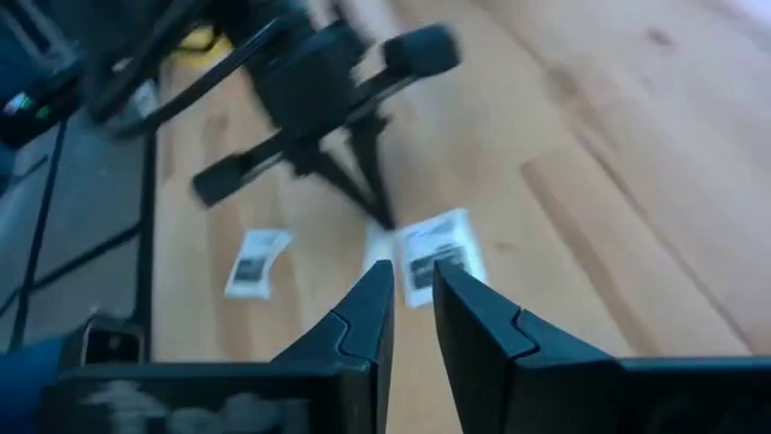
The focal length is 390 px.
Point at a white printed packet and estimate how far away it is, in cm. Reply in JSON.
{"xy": [437, 239], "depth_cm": 26.3}
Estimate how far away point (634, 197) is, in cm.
22.9
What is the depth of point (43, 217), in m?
2.078
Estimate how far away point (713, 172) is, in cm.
21.8
